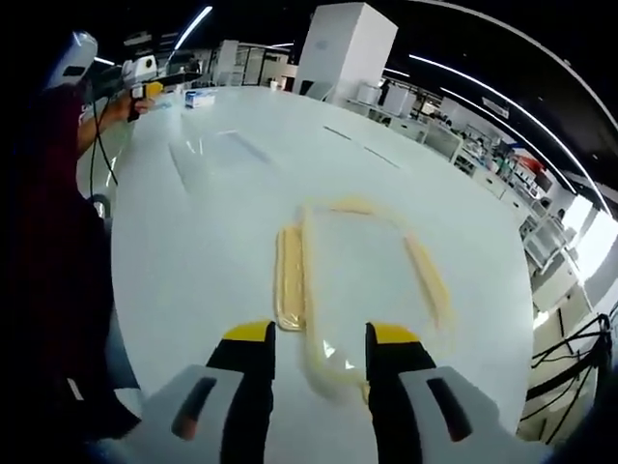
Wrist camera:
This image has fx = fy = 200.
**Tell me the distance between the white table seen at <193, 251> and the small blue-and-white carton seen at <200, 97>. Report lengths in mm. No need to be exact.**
about 781 mm

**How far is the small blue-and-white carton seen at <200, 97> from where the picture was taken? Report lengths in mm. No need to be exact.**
about 560 mm

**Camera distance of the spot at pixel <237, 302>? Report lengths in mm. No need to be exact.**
about 145 mm

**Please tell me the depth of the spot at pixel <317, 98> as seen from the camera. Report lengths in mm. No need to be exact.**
about 1609 mm

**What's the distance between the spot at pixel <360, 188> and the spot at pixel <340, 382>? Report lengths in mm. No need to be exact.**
about 286 mm

